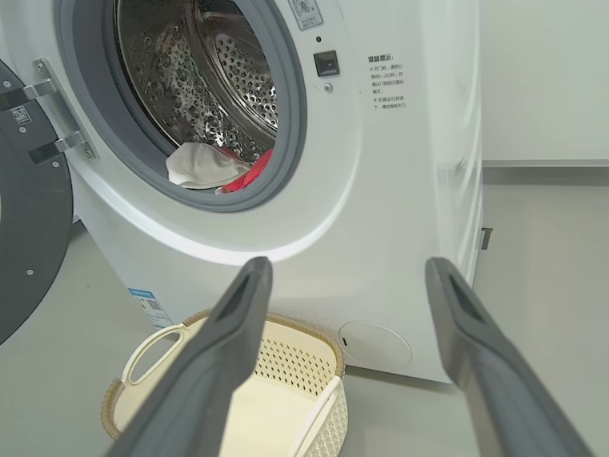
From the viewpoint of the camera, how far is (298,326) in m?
0.541

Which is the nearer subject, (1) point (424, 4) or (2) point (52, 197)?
(1) point (424, 4)

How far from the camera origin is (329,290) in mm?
517

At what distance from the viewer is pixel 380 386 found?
0.584m

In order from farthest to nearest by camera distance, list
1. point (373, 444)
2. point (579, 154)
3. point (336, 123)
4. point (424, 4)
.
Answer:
point (579, 154), point (373, 444), point (336, 123), point (424, 4)

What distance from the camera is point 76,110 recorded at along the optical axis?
56.2 centimetres

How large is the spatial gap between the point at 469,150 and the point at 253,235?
0.352 meters

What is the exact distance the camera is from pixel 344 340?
1.853 ft

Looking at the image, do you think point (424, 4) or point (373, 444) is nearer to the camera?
point (424, 4)

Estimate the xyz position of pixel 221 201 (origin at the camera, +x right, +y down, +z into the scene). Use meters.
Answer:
(-0.110, -0.036, 0.536)

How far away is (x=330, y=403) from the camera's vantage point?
0.428 meters

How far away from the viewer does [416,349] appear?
1.686ft

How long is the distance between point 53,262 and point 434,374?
1.827 ft

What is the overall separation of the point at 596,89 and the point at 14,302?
3.467ft

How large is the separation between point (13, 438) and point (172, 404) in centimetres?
86.1

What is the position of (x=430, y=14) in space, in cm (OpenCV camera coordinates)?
(10.3, -17.3, 32.4)

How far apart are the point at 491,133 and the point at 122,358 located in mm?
932

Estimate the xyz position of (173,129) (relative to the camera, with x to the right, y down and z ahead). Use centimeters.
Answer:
(-19.8, -15.0, 62.6)

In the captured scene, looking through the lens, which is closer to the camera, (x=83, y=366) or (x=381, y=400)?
(x=381, y=400)

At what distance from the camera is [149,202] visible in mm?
604

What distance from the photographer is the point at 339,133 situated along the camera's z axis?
410 mm

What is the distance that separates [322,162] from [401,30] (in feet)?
0.520

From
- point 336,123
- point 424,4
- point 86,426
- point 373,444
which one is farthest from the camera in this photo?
point 86,426
